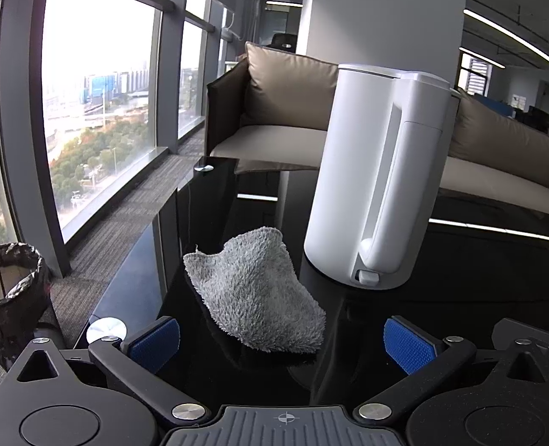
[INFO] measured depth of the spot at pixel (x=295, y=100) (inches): 53
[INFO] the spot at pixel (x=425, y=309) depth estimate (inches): 12
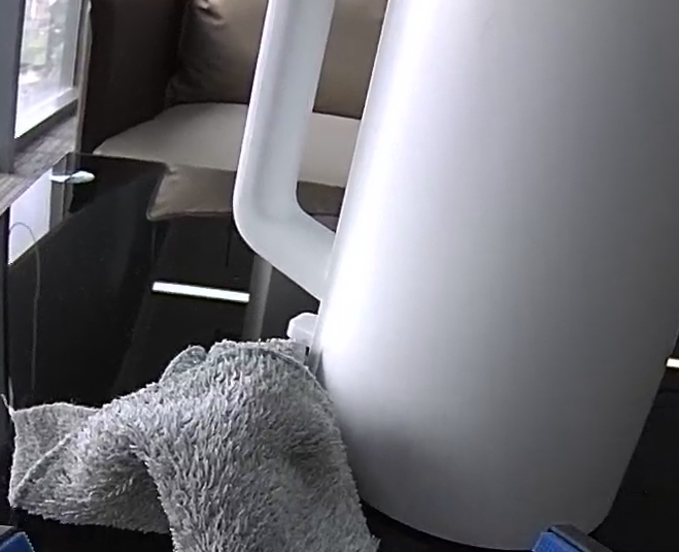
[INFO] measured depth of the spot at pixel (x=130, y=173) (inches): 26
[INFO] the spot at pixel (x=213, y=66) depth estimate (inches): 57
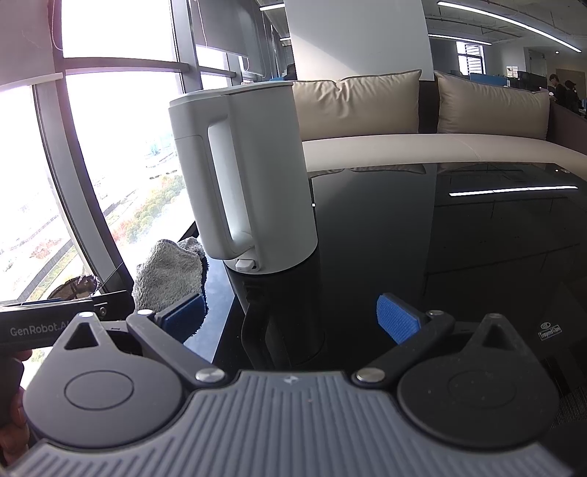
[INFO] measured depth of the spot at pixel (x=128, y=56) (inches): 49
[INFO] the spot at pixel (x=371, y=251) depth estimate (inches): 14
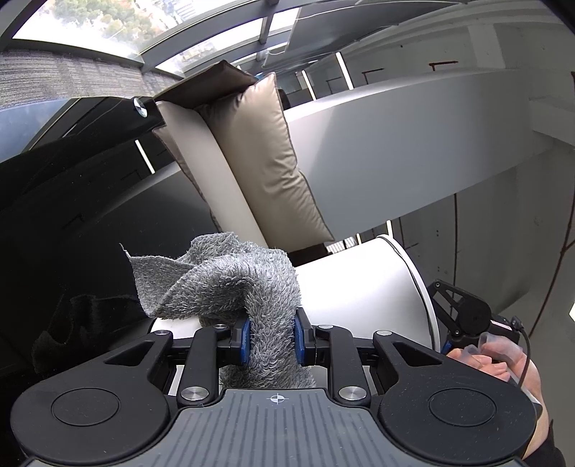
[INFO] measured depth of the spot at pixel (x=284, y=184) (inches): 52
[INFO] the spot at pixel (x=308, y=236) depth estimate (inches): 60
